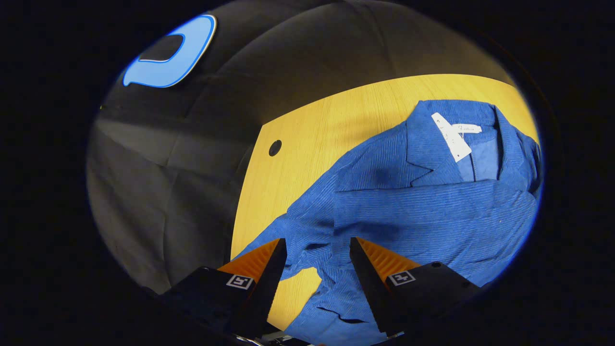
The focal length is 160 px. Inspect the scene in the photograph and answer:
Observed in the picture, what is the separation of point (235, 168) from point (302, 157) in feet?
1.578

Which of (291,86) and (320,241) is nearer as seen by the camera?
(320,241)

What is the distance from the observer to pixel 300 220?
26.7cm

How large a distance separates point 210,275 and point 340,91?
0.428m

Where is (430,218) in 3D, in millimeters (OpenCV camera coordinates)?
(144, 56, 133)

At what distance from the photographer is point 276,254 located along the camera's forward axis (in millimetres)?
116

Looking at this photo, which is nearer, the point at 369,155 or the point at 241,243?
the point at 369,155

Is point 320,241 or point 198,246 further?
point 198,246

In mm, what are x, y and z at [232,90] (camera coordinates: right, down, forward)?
(-195, -254, 301)

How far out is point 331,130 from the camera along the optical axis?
0.301m

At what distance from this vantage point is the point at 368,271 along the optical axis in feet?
0.278

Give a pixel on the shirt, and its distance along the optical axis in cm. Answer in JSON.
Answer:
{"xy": [432, 216], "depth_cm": 13.1}

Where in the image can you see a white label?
(451, 137)

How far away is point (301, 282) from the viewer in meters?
0.218

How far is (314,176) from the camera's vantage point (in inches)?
11.39

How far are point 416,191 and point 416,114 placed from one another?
0.146 meters

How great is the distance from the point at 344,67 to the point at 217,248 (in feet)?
3.868

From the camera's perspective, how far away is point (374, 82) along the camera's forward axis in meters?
0.263

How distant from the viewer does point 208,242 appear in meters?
0.748
